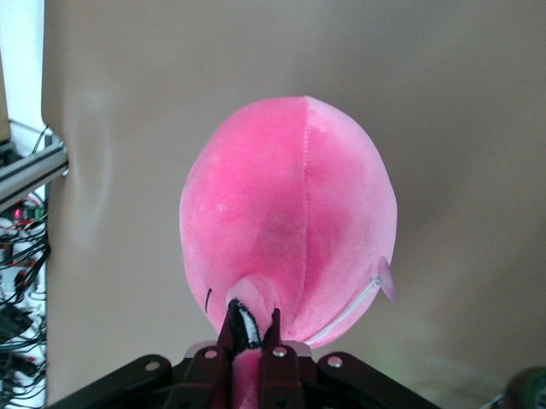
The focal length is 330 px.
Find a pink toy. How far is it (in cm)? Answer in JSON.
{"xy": [288, 204], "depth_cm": 15.9}
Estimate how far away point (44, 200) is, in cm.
70.5
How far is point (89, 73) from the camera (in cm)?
55.5
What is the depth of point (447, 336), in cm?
77.6
